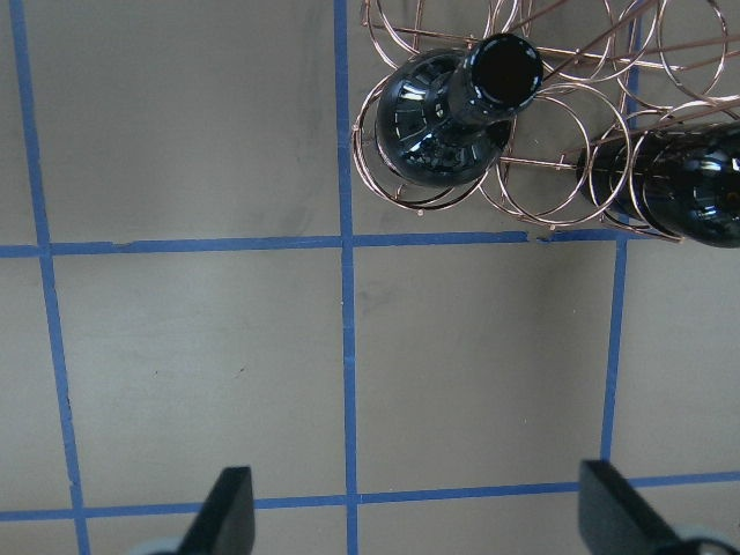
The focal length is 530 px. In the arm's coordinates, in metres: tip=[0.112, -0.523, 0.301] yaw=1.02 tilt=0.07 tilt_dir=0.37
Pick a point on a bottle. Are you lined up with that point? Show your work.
Bottle: pixel (448, 104)
Spot straight below the gripper: (368, 299)
Error right in the image ≈ 0.027 m
Error up in the image ≈ 0.122 m
Image right, in the arm's axes = (cos(yaw), sin(yaw)) = (cos(1.02), sin(1.02)) = (0.523, 0.852)
Image up, in the arm's axes = (-sin(yaw), cos(yaw)) = (-0.852, 0.523)
Move = error right × image right + error up × image up = 0.027 × (0.523, 0.852) + 0.122 × (-0.852, 0.523) = (-0.090, 0.087) m
New position = tip + move = (0.112, -0.523) + (-0.090, 0.087) = (0.022, -0.436) m
Distance to move = √((-0.090)² + 0.087²) = 0.125 m
Lined up (within 0.02 m)? 0.125 ≥ 0.02, so no
